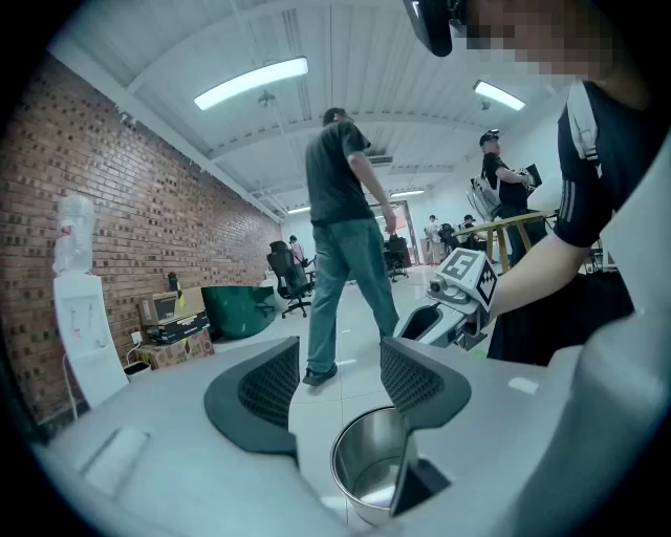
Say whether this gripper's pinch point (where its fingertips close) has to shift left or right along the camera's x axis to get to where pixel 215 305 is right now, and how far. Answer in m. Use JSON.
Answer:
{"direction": "left", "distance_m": 1.331}

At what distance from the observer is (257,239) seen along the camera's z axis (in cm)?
347.7

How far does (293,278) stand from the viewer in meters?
2.218

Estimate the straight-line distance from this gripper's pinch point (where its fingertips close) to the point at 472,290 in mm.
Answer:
181

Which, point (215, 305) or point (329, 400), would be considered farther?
point (215, 305)

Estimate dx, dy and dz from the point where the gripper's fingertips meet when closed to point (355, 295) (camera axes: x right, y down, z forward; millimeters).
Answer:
(358, 560, 2963)

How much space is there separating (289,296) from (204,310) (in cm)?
121.7

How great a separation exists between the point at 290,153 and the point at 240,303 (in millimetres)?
2560

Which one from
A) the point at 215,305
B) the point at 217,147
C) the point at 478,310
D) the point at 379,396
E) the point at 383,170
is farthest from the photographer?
the point at 383,170

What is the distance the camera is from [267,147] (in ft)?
6.937

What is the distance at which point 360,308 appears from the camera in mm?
2123

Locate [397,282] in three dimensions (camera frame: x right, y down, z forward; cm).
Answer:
(132.2, 40.4, 332.3)

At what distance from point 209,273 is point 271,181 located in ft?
7.717

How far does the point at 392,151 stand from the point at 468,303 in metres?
3.668

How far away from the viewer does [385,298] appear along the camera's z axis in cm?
79.1

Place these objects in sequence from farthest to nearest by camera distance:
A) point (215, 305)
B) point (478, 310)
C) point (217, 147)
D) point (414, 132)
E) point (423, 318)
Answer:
point (414, 132)
point (217, 147)
point (215, 305)
point (423, 318)
point (478, 310)

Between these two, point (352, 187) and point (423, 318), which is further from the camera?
point (352, 187)

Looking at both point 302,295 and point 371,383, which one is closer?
point 371,383

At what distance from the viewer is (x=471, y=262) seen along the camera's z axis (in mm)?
196

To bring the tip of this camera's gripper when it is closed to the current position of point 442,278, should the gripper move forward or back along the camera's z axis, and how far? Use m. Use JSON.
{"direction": "forward", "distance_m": 0.121}

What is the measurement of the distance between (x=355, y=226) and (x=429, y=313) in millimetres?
570

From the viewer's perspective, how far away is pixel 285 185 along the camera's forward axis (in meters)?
3.274

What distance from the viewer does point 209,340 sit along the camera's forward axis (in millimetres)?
1159

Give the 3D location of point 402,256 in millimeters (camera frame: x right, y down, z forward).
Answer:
(1676, -203, 3930)

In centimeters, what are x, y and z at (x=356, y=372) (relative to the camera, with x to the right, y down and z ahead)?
(11.8, 65.5, 84.0)

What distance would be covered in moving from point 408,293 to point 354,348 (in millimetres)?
1590

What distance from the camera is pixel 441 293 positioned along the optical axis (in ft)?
0.743
